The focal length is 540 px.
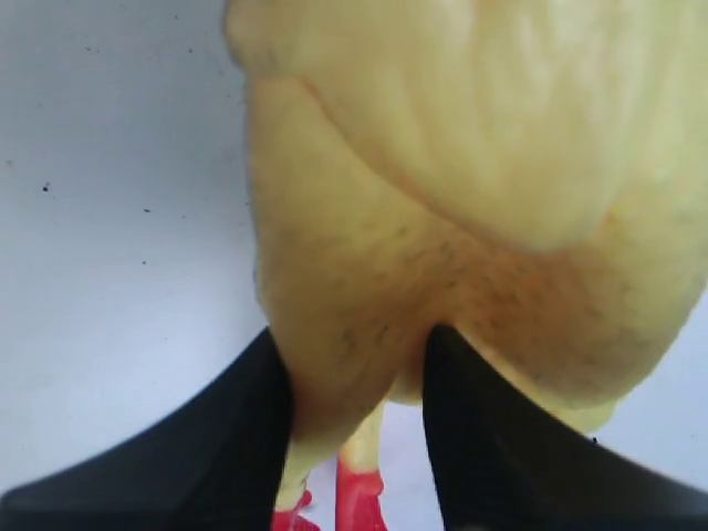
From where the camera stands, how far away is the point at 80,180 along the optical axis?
14.6 centimetres

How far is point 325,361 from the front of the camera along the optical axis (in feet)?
0.347

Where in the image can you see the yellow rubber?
[444, 222]

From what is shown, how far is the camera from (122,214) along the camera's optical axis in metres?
0.151

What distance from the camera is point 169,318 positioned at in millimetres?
166

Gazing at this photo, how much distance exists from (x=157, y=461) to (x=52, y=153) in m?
0.108

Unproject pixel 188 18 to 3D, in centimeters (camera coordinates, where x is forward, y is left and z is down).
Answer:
(12.7, 3.8, -5.2)

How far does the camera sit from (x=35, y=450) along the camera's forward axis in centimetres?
19.3

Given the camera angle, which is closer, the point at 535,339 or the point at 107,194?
the point at 535,339

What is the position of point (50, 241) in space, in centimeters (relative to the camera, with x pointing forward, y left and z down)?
(15.5, 8.5, -0.1)

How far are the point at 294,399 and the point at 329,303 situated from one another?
0.021m

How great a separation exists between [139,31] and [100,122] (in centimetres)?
2.6

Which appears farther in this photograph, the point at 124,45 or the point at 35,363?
the point at 35,363

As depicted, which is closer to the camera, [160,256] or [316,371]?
[316,371]

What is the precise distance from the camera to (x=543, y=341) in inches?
4.62

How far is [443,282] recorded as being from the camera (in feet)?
0.354

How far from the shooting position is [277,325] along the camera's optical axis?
0.349ft

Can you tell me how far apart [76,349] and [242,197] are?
7.7 centimetres
